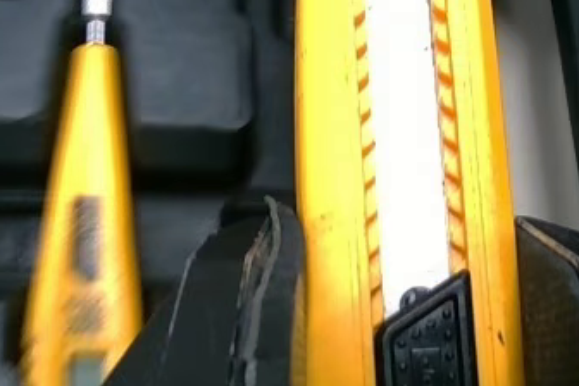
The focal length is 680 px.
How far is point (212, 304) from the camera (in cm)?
7.1
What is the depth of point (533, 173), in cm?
16.2
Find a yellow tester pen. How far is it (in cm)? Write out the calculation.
Location: (83, 293)
Edge pixels: (30, 295), (139, 310)
Apparent span = √((139 - 30)² + (310 - 295)²) = 110 px
Actual span ≈ 1.6 cm
Distance from the camera = focal length × actual span / apparent span = 680 × 1.6 / 110 = 9.9 cm
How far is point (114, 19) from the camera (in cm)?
12.2
